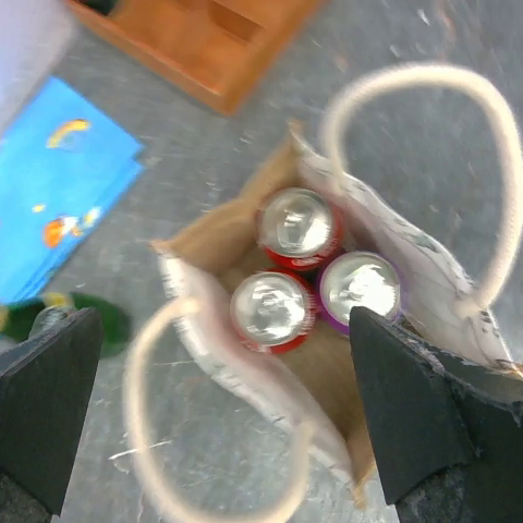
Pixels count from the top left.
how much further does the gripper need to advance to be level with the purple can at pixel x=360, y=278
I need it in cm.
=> 10.2 cm ahead.
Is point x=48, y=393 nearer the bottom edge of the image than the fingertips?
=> Yes.
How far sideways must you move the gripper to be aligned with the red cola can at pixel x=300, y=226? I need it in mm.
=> Looks like 56 mm right.
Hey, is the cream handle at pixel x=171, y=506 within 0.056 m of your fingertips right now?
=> No
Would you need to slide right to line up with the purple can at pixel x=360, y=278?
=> Yes
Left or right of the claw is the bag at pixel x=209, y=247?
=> Left, as far as I can tell.
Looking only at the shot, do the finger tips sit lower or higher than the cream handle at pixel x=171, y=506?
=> In the shot, the finger tips appear higher than the cream handle at pixel x=171, y=506.
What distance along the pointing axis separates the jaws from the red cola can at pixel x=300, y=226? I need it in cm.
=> Approximately 14.3 cm.
